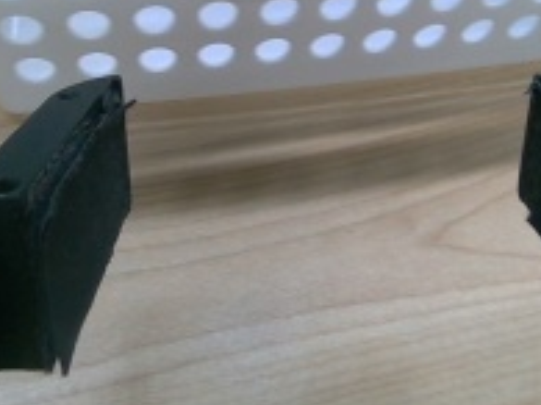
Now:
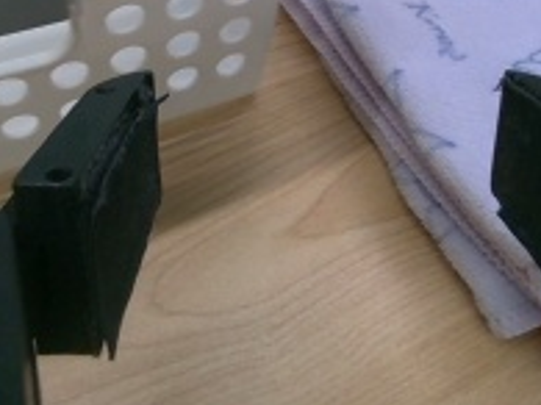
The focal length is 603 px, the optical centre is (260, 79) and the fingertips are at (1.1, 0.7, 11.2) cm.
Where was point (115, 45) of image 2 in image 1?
out of view
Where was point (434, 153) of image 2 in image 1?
out of view
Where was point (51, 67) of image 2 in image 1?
out of view
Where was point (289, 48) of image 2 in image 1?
out of view
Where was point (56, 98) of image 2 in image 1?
[472, 15]
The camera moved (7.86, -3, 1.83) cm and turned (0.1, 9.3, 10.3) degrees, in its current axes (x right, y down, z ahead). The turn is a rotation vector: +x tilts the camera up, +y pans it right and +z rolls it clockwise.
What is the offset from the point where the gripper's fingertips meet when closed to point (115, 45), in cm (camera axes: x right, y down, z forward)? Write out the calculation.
Same point in image 1: out of view, so can't triangulate
Depth by eye ≈ 14.6 cm
Right of the camera = (x - centre x) * depth / focal length = (115 - 260) * 14.6 / 603 = -3.5 cm
Down from the camera = (y - centre y) * depth / focal length = (45 - 79) * 14.6 / 603 = -0.8 cm
From the fingertips = (right, down, depth) - fingertips = (-3.5, -0.8, 14.6) - (1.1, 0.7, 11.2) = (-4.6, -1.5, 3.4) cm
If I closed now, would that point be between the fingertips? no
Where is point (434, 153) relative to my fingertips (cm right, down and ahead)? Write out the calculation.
Same point in image 1: out of view, so can't triangulate
Depth by eye ≈ 15.7 cm
Right of the camera = (x - centre x) * depth / focal length = (434 - 260) * 15.7 / 603 = 4.5 cm
Down from the camera = (y - centre y) * depth / focal length = (153 - 79) * 15.7 / 603 = 1.9 cm
From the fingertips = (right, down, depth) - fingertips = (4.5, 1.9, 15.7) - (1.1, 0.7, 11.2) = (3.4, 1.2, 4.5) cm
If I closed now, would that point be between the fingertips? no
